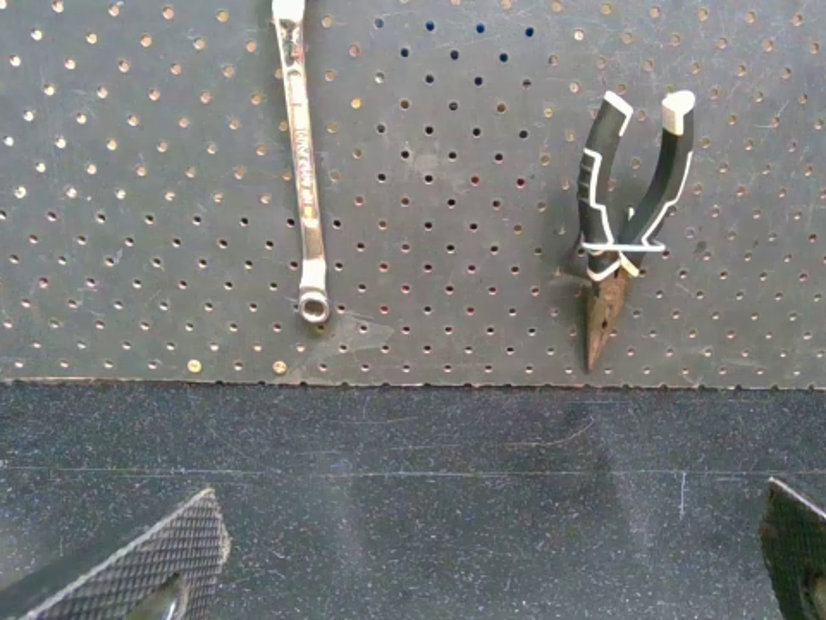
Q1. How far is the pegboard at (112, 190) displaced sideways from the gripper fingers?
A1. 21.5 centimetres to the left.

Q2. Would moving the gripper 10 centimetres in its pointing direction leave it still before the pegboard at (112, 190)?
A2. yes

